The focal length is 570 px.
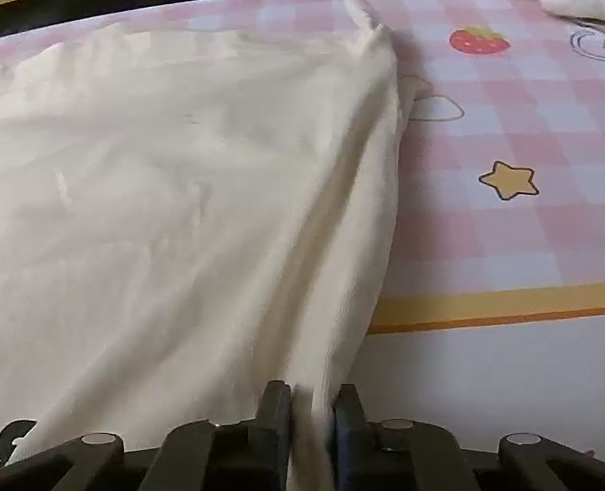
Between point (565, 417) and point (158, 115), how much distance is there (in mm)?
228

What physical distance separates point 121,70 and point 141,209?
13.5 centimetres

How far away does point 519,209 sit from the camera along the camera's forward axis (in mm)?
222

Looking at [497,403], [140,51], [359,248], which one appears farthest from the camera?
[140,51]

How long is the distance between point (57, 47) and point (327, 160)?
219 millimetres

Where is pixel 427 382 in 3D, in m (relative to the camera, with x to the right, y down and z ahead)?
(0.039, 0.042, 0.173)

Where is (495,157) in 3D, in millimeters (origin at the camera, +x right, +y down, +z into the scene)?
(86, -39, 247)

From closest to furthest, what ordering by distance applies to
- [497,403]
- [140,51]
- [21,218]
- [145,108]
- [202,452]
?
[202,452]
[497,403]
[21,218]
[145,108]
[140,51]

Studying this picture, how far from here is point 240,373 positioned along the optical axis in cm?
15.4

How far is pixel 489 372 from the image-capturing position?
0.17m

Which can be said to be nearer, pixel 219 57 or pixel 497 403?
pixel 497 403

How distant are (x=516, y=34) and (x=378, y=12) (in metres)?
0.10

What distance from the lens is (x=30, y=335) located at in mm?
189

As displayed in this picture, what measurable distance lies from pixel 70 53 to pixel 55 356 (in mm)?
229

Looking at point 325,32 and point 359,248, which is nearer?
point 359,248

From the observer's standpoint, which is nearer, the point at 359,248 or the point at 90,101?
the point at 359,248

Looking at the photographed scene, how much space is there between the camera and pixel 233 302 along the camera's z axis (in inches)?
6.89

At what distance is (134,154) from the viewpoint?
25.9cm

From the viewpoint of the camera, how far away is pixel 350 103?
0.863ft

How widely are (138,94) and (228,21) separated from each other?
122mm

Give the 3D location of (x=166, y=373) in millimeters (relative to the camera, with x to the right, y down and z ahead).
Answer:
(-38, 36, 158)

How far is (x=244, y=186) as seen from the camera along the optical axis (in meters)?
0.23

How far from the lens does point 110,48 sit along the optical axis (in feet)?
1.09
